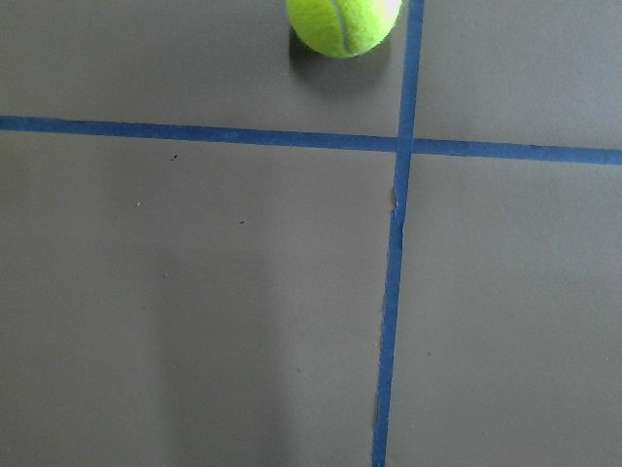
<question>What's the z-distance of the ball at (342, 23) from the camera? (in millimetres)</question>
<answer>249 mm</answer>
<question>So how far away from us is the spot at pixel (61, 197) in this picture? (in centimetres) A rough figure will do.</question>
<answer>32 cm</answer>
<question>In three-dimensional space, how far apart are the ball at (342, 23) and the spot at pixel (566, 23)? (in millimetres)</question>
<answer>161 mm</answer>
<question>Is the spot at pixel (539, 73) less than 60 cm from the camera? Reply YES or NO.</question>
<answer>YES</answer>
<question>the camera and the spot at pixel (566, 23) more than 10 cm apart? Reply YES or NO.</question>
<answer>YES</answer>
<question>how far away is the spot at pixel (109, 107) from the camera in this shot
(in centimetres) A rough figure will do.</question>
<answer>31 cm</answer>
